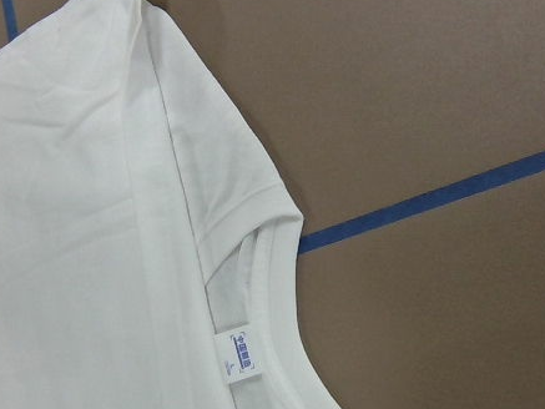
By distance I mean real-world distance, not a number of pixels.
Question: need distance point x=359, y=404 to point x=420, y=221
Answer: about 10.8 centimetres

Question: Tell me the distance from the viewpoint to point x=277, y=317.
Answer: about 34.1 centimetres

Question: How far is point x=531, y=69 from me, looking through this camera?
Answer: about 30.9 centimetres

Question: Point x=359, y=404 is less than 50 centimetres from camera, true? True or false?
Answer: true

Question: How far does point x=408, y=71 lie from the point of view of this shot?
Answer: about 33.6 centimetres

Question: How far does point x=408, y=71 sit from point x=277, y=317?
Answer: about 16.4 centimetres

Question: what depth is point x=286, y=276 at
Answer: about 34.4 centimetres

